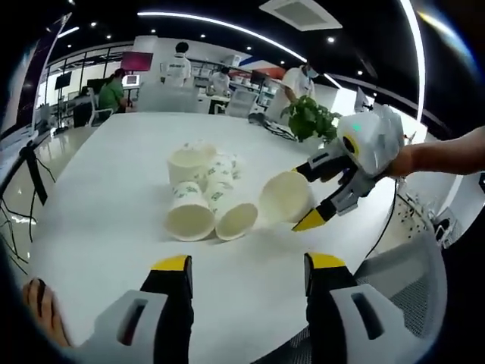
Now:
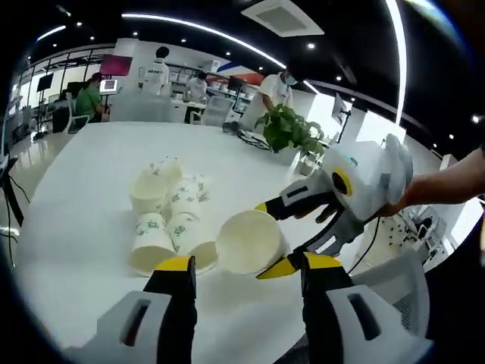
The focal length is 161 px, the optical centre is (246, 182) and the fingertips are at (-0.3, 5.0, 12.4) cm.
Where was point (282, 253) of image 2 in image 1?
[311, 206]
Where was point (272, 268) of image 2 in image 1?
[304, 220]
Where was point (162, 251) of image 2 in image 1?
[202, 210]
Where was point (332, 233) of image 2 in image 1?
[350, 187]
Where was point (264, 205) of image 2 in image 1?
[295, 169]
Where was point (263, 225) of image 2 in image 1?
[297, 183]
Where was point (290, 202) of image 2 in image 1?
[315, 165]
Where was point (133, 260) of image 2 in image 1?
[170, 222]
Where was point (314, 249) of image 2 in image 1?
[336, 201]
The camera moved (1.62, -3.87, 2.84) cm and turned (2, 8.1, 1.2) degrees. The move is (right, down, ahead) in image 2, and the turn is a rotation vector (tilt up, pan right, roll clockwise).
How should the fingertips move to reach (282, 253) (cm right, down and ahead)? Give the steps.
Same point in image 1: (311, 206)
Lens distortion: too large to triangulate
Depth: about 15.7 cm
Right of the camera: about 3.8 cm
Down from the camera: about 7.6 cm
Offset = (right, down, depth) - fingertips = (3.8, 7.6, 15.7) - (-0.3, 5.0, 12.4) = (4.1, 2.6, 3.3) cm
Between the fingers? no
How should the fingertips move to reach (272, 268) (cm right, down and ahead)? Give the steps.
Same point in image 1: (304, 220)
Lens distortion: too large to triangulate
Depth: about 16.0 cm
Right of the camera: about 2.9 cm
Down from the camera: about 9.7 cm
Offset = (right, down, depth) - fingertips = (2.9, 9.7, 16.0) - (-0.3, 5.0, 12.4) = (3.2, 4.7, 3.6) cm
Between the fingers? no
